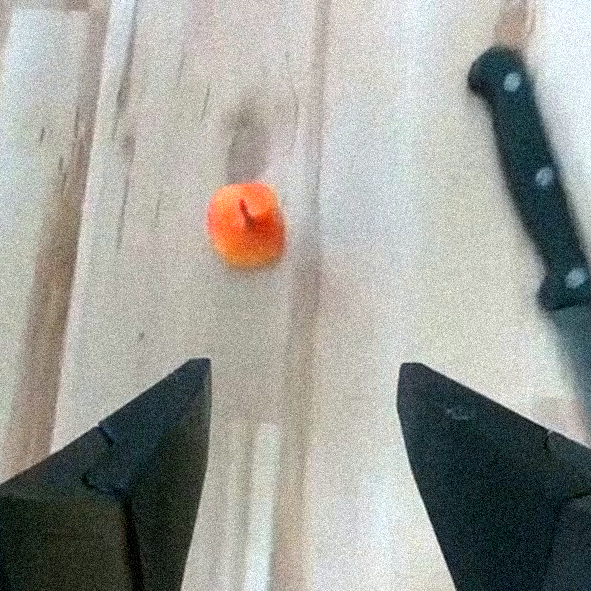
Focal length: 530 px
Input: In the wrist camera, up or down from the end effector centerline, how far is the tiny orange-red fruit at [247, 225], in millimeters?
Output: The tiny orange-red fruit at [247, 225] is 16 millimetres up.
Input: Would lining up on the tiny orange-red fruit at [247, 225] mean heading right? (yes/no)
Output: No.
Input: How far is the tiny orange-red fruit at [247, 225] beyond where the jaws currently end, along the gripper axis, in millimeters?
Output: Close to 87 millimetres.
